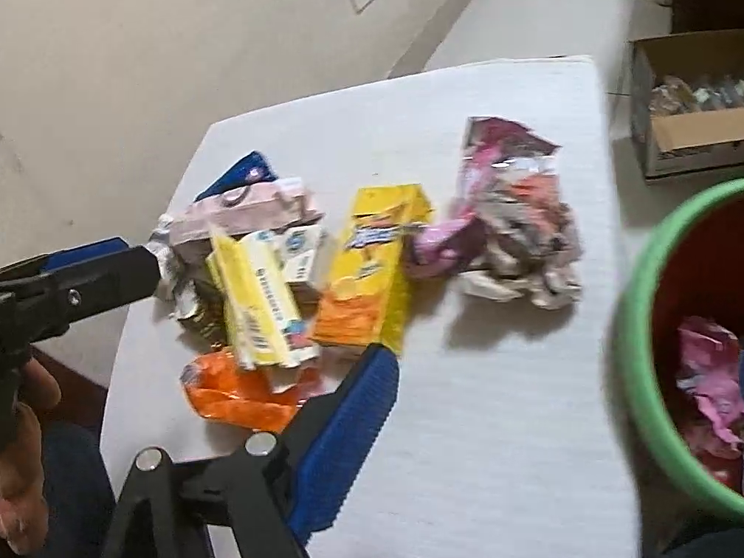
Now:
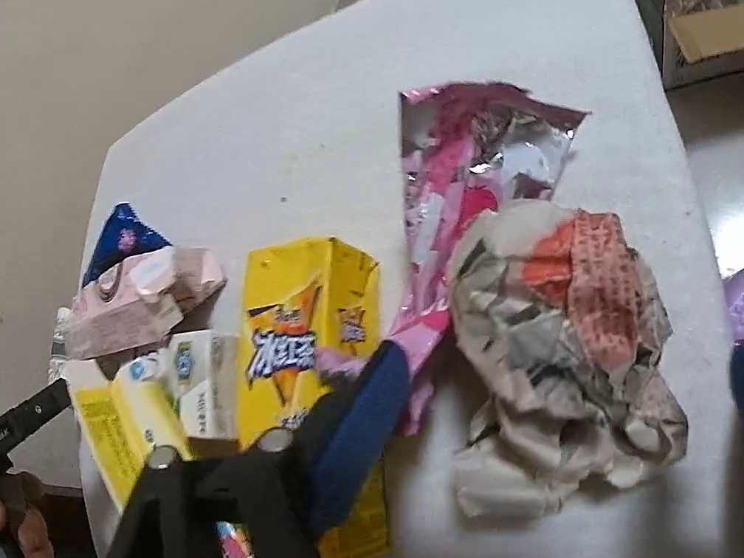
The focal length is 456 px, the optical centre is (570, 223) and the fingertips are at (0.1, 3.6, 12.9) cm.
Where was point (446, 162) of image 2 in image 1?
[485, 155]
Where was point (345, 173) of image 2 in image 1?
[419, 164]
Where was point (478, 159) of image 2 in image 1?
[500, 160]
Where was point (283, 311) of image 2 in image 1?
[378, 216]
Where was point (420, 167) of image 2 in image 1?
[472, 154]
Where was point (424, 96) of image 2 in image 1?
[482, 119]
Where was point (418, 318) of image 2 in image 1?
[455, 217]
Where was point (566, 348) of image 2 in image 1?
[523, 216]
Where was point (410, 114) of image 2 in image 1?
[473, 126]
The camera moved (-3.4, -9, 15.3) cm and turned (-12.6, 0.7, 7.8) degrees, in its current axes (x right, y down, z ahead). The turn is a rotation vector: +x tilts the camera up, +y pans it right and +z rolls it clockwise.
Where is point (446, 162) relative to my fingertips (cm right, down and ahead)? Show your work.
Same point in image 1: (485, 155)
Lens distortion: small
Without the rotation = (485, 155) rotated by (12.6, -0.7, -7.8) degrees = (458, 61)
Shift in y = 61 - 162 = -101 px
Pixels from centre = 61 - 223 = -162 px
Depth = (focal length * move down - pixels from centre * move ahead) / shift = (456 * (-9) - (-162) * 15.3) / (-101) = (-4104 - (-2478.6)) / (-101) = -1625.4 / (-101) = 16.1 cm
Right of the camera ≈ -4.5 cm
Down from the camera ≈ -2.2 cm
Offset = (right, down, depth) - fingertips = (-4.5, -2.2, 16.1) - (0.1, 3.6, 12.9) = (-4.6, -5.8, 3.2) cm
Would the fingertips close on that exact spot? no
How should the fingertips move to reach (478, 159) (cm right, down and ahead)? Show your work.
Same point in image 1: (500, 160)
Lens distortion: small
Without the rotation = (500, 160) rotated by (12.6, -0.7, -7.8) degrees = (475, 64)
Shift in y = 64 - 159 = -95 px
Pixels from centre = 64 - 223 = -159 px
Depth = (focal length * move down - pixels from centre * move ahead) / shift = (456 * (-9) - (-159) * 15.3) / (-95) = (-4104 - (-2432.7)) / (-95) = -1671.3 / (-95) = 17.6 cm
Right of the camera = (x - centre x) * depth / focal length = (478 - 570) * 17.6 / 456 = -3.6 cm
Down from the camera = (y - centre y) * depth / focal length = (159 - 223) * 17.6 / 456 = -2.5 cm
Offset = (right, down, depth) - fingertips = (-3.6, -2.5, 17.6) - (0.1, 3.6, 12.9) = (-3.7, -6.1, 4.7) cm
Would the fingertips close on that exact spot? no
